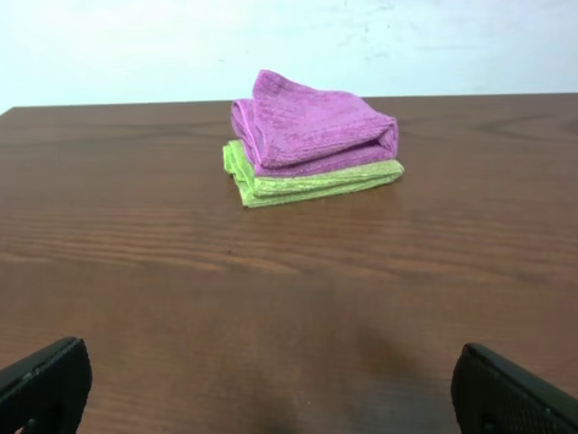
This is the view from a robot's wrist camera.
the purple terry cloth at (312, 132) depth value - 37 centimeters.
the lime yellow-green terry cloth at (267, 191) fingertip range - 28 centimeters.
left/right shift for the purple terry cloth at (312, 132) - 4 centimeters to the right.
